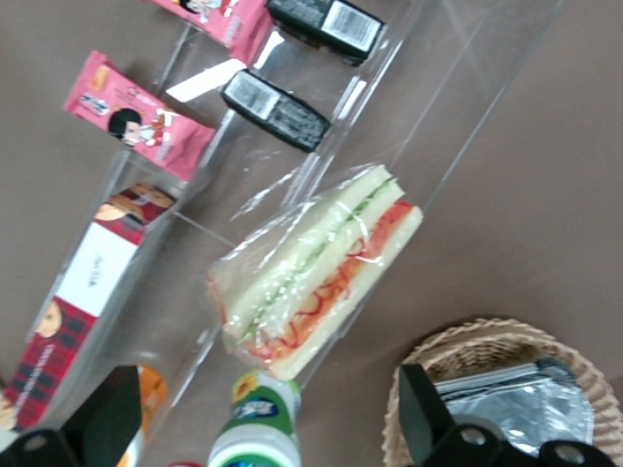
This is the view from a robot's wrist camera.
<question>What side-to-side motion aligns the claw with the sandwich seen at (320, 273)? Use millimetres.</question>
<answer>Just about 19 mm right.</answer>
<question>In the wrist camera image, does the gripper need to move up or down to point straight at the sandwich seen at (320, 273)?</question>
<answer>It has to go up to point at the sandwich seen at (320, 273).</answer>
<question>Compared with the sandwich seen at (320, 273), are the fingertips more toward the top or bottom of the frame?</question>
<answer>The fingertips are closer to the bottom edge than the sandwich seen at (320, 273).</answer>
